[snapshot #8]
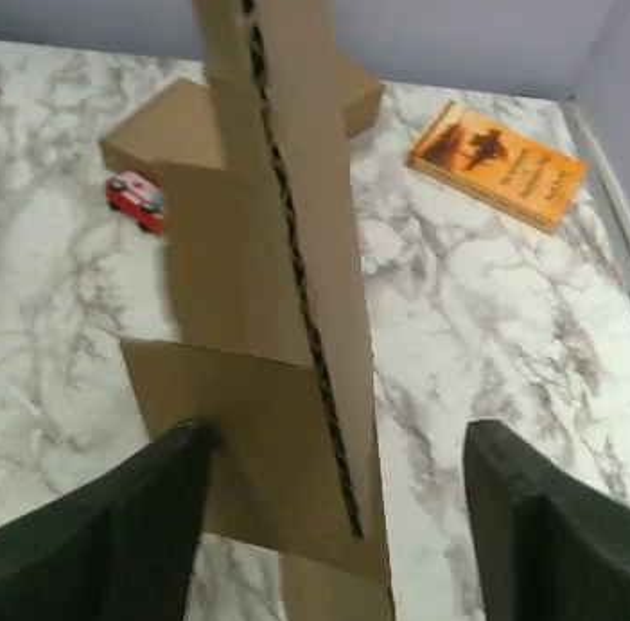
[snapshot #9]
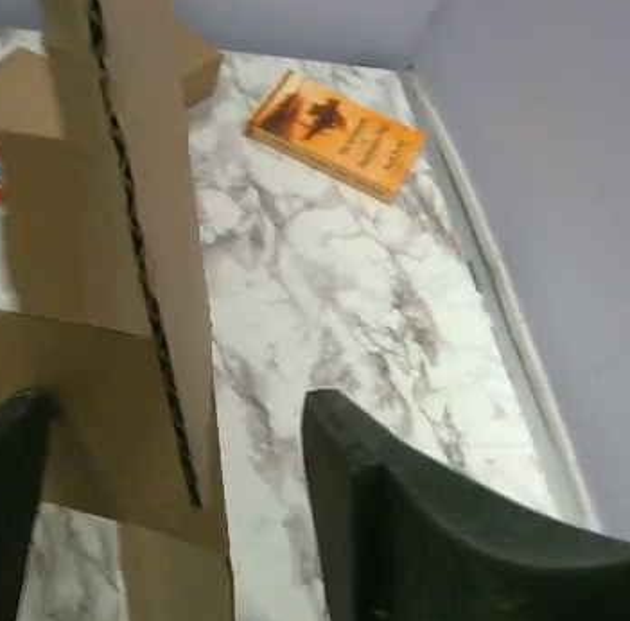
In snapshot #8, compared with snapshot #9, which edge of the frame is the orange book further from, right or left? Left
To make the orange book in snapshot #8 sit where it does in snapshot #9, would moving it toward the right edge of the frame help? No
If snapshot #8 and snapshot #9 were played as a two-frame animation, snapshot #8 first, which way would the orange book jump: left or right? Left
